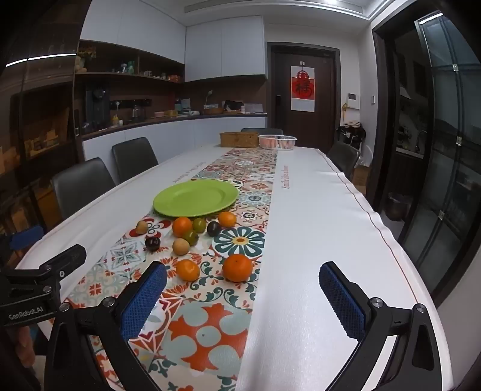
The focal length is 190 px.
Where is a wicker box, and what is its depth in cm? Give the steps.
Location: (229, 139)
Endpoints: (220, 139), (258, 139)
Span in pixels = 258 - 220 = 38 px
Real span ~ 25.7 cm
Depth = focal length * real span / span in pixels = 190 * 25.7 / 38 = 128.5 cm
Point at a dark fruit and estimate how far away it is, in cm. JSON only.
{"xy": [214, 228], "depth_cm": 33.2}
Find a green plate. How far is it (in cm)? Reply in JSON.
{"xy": [191, 198], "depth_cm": 47.1}
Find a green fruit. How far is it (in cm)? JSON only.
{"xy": [199, 224], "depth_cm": 34.0}
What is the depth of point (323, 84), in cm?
195.3
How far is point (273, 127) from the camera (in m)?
2.277
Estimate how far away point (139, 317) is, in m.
0.066
